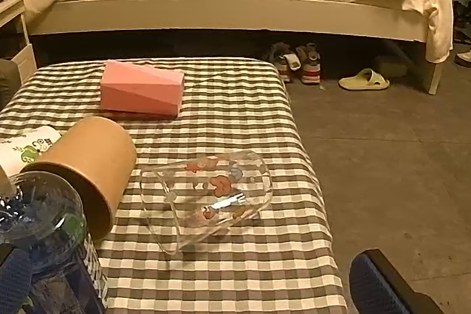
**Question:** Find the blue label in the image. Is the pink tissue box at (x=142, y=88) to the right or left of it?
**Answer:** Right.

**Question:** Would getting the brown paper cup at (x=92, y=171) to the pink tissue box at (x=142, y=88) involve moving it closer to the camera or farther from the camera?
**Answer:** Farther.

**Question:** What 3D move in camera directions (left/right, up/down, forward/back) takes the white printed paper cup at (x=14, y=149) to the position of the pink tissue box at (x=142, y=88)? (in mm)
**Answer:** 105 mm to the right / 70 mm up / 125 mm forward.

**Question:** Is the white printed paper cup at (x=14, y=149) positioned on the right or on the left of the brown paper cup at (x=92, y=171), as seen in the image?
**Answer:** Left.

